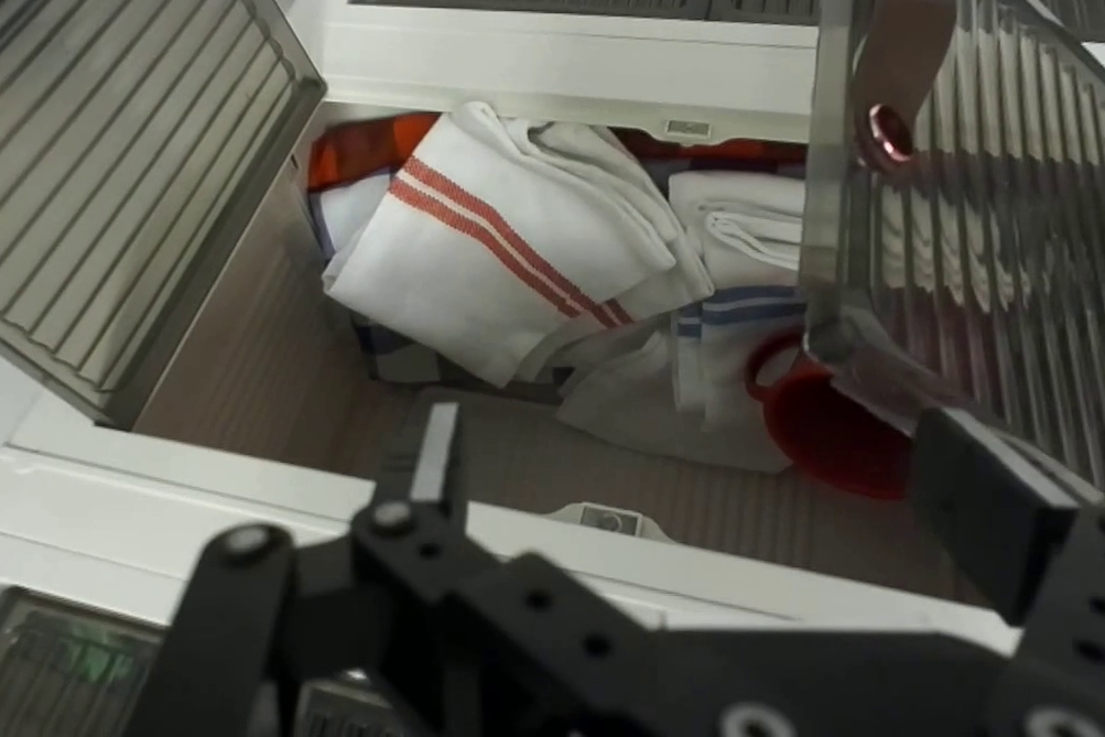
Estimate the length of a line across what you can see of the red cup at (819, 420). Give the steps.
Physical size ≈ 10.4 cm
Edges: (754, 354), (898, 499)
Apparent size = √((898 − 754)² + (499 − 354)²) = 204 px
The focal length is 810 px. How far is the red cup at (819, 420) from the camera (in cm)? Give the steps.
Depth = focal length × physical size ÷ apparent size = 810 × 10.4 ÷ 204 = 41.3 cm
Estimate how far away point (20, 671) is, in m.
0.263
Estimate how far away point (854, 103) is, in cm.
18.7
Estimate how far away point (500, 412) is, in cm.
61.2
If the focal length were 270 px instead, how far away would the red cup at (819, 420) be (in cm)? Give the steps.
Depth = focal length × physical size ÷ apparent size = 270 × 10.4 ÷ 204 = 13.8 cm
